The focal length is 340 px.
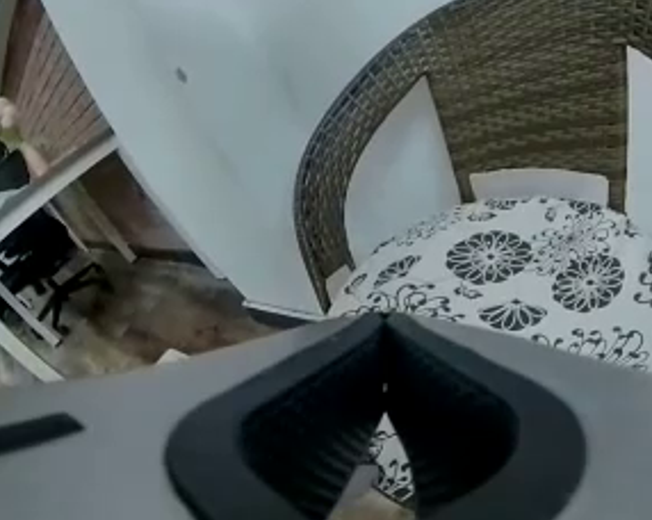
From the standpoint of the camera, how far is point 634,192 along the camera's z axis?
45.7 cm

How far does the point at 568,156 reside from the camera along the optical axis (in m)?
0.365

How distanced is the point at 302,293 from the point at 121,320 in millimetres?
1448

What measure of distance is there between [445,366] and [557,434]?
1.27 inches

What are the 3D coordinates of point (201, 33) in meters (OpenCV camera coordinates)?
(-0.245, -0.395, 0.530)

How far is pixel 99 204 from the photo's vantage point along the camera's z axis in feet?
6.632

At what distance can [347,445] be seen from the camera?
0.102 m

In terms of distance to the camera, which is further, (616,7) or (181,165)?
(181,165)

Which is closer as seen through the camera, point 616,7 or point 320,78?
point 616,7

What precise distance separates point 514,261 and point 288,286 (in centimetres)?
61.7

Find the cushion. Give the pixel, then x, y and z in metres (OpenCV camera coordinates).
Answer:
[527,265], at (0.235, 0.018, 0.374)

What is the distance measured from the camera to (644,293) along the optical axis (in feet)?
0.873

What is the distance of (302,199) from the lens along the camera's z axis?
495 millimetres

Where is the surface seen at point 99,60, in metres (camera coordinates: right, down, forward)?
(-0.516, -0.390, 0.612)

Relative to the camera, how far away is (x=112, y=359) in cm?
172.6

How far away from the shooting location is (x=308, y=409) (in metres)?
0.086

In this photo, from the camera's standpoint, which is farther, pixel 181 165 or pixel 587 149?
pixel 181 165

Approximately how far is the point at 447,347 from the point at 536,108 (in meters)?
0.419
